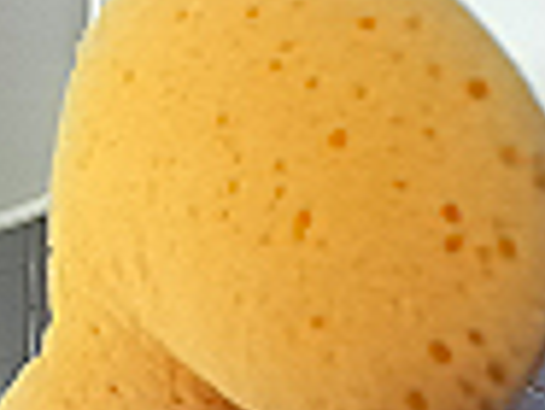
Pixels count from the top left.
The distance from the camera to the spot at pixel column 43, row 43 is 45.2 cm.
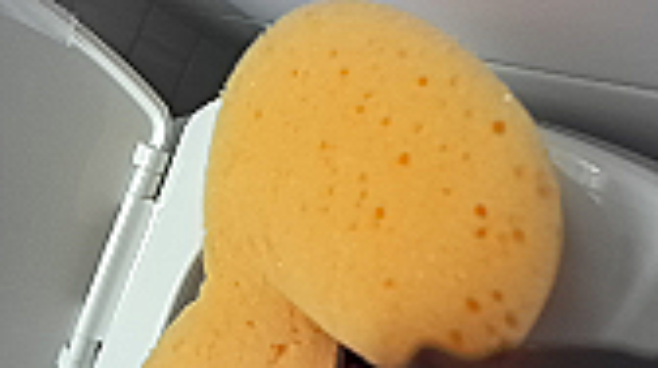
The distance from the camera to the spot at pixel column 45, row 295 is 27.8 cm.
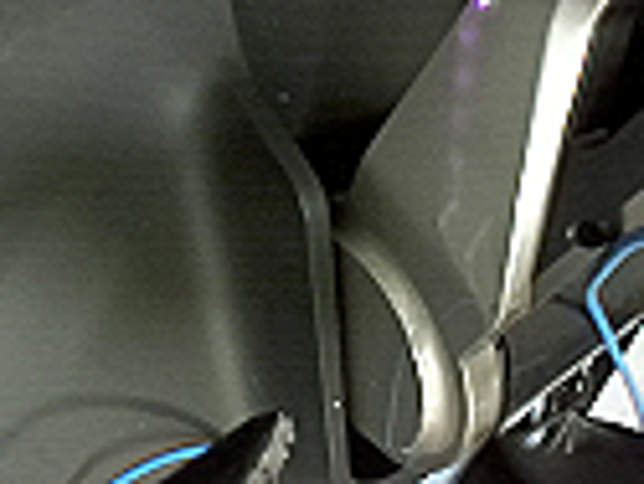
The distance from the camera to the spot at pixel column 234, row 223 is 18.6 cm.
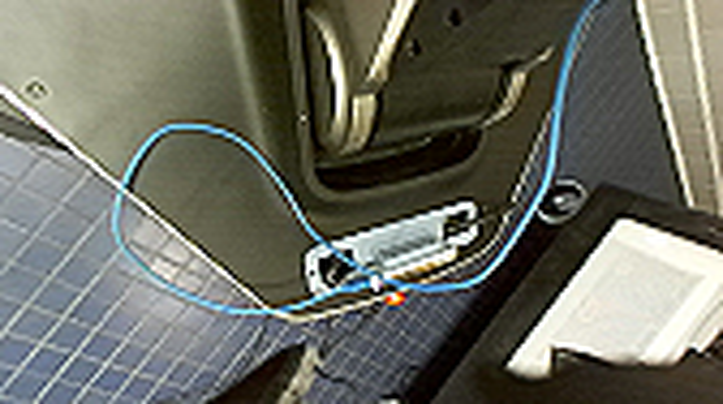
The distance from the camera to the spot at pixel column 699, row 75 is 102.4 cm.
